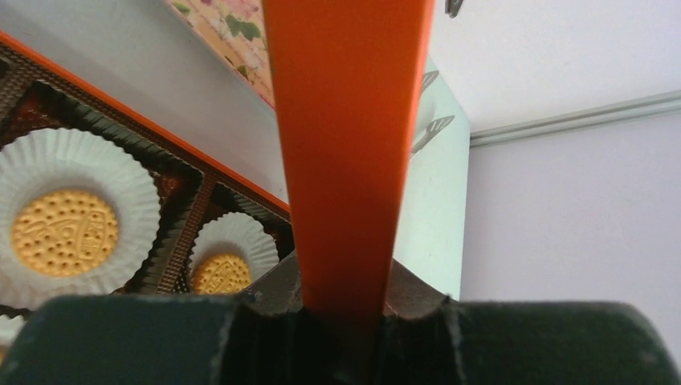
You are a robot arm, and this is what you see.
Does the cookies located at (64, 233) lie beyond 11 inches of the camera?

No

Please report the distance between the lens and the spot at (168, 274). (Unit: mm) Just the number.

215

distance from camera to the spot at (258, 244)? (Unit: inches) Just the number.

11.3

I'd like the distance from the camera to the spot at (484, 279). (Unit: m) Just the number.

0.699

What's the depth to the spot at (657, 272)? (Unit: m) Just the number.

0.542

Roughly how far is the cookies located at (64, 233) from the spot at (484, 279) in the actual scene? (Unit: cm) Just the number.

69.1

